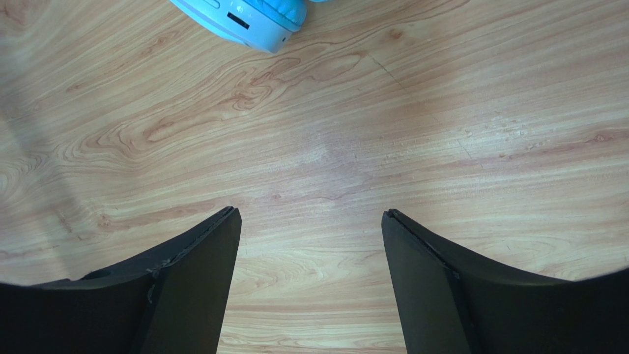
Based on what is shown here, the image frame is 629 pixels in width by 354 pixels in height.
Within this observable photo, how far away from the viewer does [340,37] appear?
0.26 metres

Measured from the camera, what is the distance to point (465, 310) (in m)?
0.07

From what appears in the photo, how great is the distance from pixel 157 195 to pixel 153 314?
0.35 metres

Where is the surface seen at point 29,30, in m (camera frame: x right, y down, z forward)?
(-0.331, -0.172, 0.370)

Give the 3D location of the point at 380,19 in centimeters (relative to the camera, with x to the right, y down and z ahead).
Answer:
(5.3, -12.0, 24.1)

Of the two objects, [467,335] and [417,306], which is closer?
[467,335]

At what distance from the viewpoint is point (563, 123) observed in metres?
0.22

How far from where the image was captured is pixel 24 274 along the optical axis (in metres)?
0.56

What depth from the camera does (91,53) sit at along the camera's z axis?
0.35 metres

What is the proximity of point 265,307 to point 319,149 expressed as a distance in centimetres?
21.3

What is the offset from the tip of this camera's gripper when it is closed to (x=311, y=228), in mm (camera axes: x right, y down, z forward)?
(2, 37, 174)

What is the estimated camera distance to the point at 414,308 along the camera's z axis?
0.10 m

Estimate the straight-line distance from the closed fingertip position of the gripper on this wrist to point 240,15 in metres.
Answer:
0.13

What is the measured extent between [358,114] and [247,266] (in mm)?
220

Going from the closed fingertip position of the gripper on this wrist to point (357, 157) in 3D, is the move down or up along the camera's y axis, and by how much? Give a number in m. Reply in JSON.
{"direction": "up", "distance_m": 0.034}

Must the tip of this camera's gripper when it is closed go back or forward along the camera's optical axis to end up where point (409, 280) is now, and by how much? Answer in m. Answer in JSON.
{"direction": "back", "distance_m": 0.044}

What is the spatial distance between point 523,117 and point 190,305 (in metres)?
0.25

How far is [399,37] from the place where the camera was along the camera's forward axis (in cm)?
24.1

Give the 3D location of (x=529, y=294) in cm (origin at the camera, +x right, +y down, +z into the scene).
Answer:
(3.3, 1.8, 4.7)

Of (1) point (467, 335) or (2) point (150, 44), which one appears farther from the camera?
(2) point (150, 44)

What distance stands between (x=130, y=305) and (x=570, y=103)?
0.906 ft

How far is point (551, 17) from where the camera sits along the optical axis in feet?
0.68

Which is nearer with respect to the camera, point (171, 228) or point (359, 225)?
point (359, 225)

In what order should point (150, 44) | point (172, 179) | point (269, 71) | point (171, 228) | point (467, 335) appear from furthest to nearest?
point (171, 228) > point (172, 179) > point (150, 44) > point (269, 71) > point (467, 335)

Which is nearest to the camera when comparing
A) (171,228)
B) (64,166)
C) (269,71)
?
(269,71)

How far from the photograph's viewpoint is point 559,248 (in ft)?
0.81

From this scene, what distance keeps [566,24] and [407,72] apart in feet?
0.34
